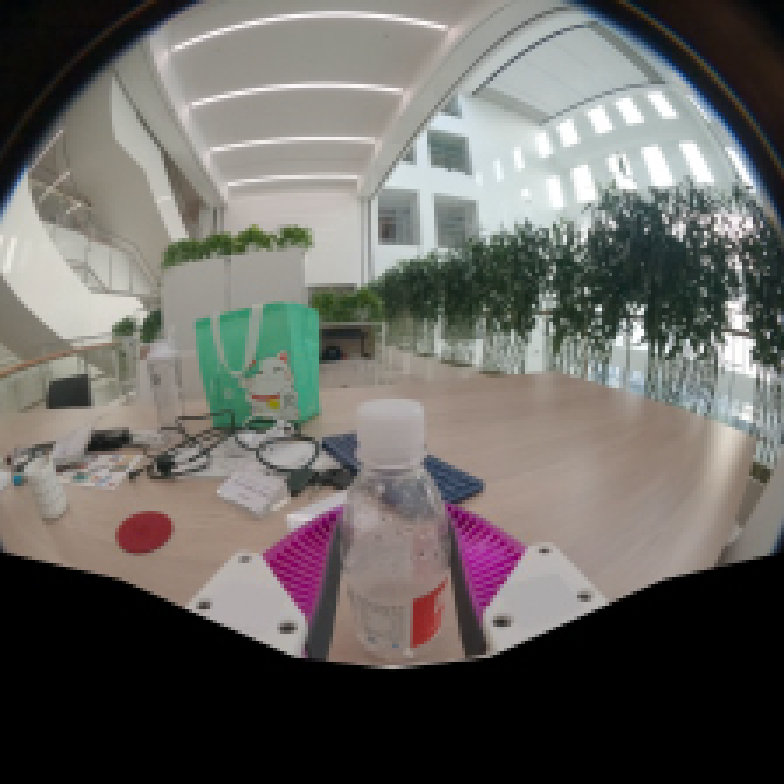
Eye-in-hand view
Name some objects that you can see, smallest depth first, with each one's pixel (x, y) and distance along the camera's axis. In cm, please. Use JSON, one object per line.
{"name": "black cable", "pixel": [159, 467], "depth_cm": 36.3}
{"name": "blue keyboard", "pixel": [453, 484], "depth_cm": 37.0}
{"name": "small white bottle", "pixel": [162, 362], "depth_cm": 50.7}
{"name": "green tote bag", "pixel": [260, 358], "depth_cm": 56.2}
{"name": "green potted plant", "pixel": [190, 250], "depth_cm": 225.4}
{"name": "green potted plant", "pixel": [218, 246], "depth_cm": 239.0}
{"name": "green potted plant", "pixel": [152, 323], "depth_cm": 240.4}
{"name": "green potted plant", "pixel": [512, 278], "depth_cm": 240.7}
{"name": "green potted plant", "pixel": [253, 239], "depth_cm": 251.2}
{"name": "green potted plant", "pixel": [295, 236], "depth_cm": 263.0}
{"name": "green potted plant", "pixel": [460, 271], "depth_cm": 319.5}
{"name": "green potted plant", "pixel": [418, 274], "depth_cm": 397.8}

